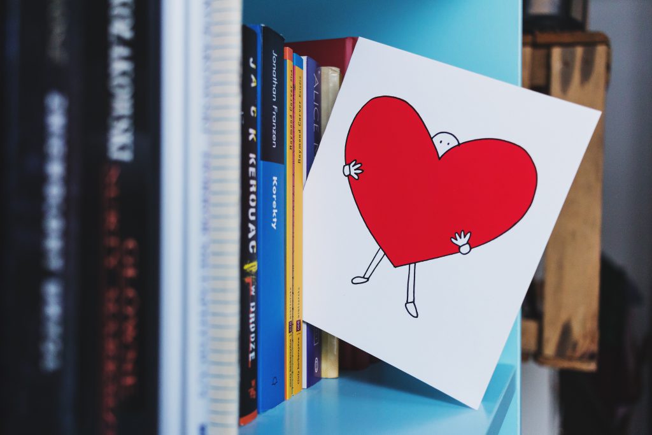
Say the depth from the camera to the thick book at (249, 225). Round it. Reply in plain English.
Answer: 42 cm from the camera.
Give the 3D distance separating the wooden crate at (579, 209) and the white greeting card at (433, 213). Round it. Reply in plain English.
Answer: Best guess: 31 cm.
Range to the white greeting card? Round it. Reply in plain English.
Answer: It's about 48 cm away.
